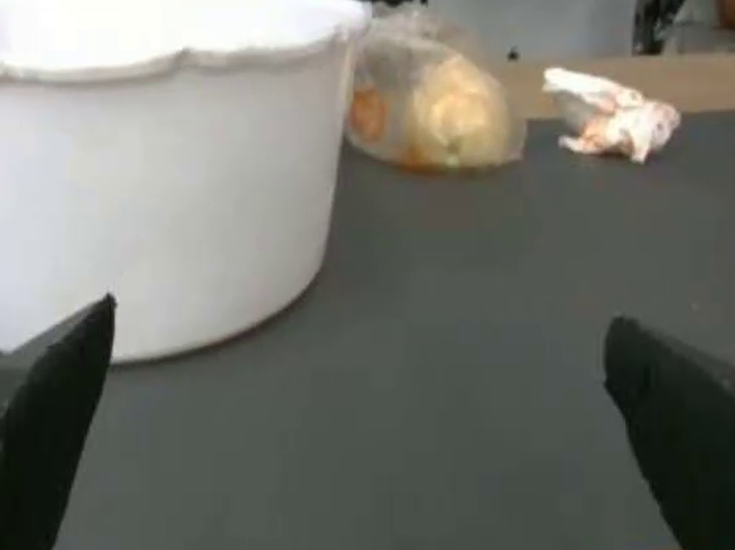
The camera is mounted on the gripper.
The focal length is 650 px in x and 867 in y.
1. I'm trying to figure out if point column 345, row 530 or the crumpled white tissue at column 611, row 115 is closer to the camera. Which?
point column 345, row 530
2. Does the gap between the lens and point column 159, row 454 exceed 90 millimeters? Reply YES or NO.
YES
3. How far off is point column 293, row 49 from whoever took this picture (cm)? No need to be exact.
23 centimeters
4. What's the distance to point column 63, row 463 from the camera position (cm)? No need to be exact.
10 centimeters
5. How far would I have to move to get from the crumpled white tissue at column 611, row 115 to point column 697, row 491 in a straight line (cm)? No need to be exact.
43 centimeters
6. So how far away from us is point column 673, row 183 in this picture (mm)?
457 millimeters
